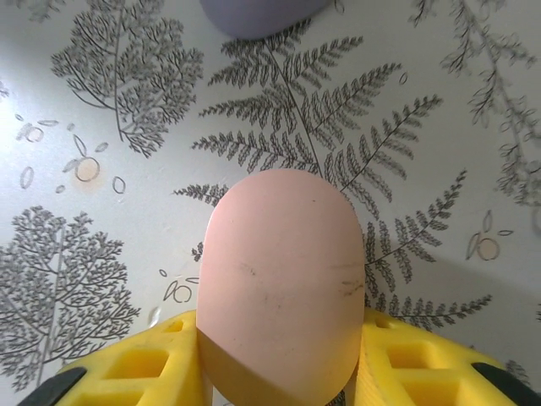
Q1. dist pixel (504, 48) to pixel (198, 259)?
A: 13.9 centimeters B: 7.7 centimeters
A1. A

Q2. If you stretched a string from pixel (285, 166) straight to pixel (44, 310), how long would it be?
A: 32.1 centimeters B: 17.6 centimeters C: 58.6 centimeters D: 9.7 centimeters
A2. D

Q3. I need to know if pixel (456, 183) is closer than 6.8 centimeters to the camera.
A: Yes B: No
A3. B

